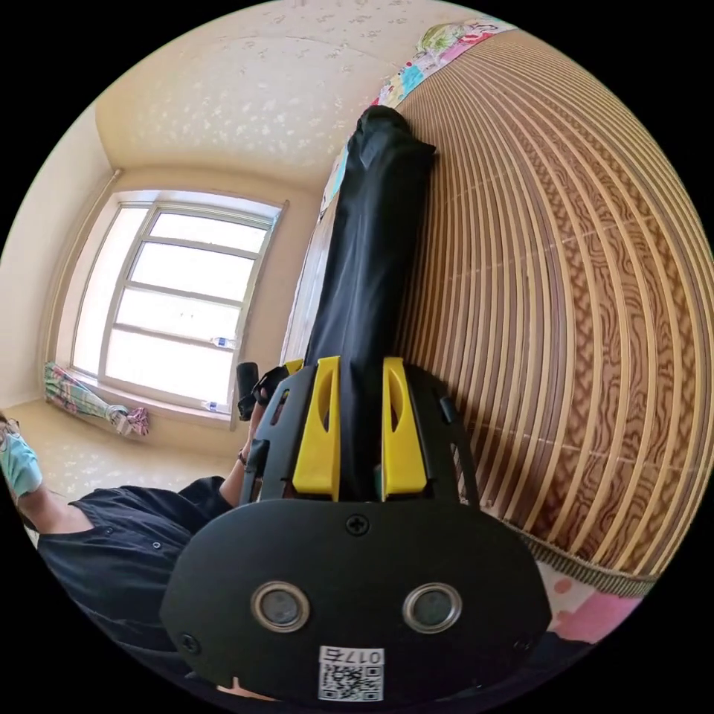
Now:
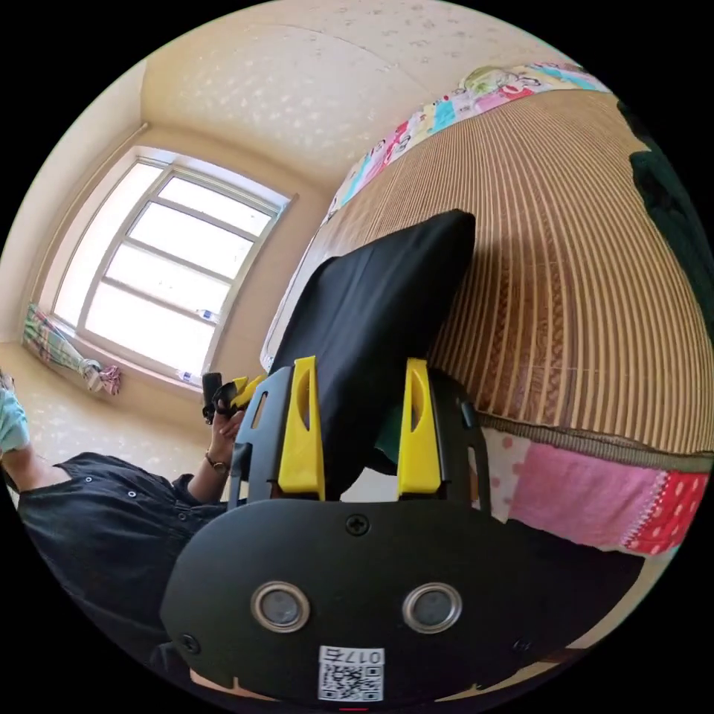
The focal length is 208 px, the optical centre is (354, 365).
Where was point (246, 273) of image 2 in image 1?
[252, 293]
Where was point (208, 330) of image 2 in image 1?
[226, 357]
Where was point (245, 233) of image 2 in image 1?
[244, 252]
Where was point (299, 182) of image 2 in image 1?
[286, 188]
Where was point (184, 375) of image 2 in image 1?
[210, 406]
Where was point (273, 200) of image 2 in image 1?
[264, 213]
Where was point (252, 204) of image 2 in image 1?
[245, 222]
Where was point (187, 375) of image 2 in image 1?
[212, 405]
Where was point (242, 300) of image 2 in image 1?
[253, 321]
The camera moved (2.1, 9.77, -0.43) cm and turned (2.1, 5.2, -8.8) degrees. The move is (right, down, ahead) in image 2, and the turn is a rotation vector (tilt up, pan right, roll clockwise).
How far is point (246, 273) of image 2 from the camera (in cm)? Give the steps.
Same point in image 1: (252, 293)
Lens distortion: too large to triangulate
Depth by eye: about 151.9 cm
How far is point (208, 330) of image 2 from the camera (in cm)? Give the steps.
Same point in image 1: (226, 357)
Lens distortion: too large to triangulate
Depth by eye: about 150.7 cm
